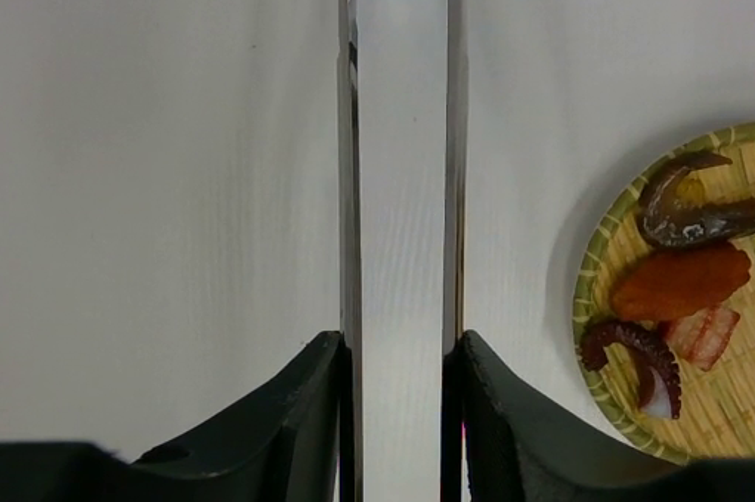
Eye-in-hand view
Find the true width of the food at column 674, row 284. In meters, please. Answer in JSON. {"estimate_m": 0.031}
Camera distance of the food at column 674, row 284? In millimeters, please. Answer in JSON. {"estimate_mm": 266}
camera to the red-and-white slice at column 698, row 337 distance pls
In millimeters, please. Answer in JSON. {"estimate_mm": 282}
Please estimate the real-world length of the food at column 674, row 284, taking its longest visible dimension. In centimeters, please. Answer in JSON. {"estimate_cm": 6.3}
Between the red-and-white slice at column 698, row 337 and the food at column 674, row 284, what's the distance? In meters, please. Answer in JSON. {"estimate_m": 0.037}
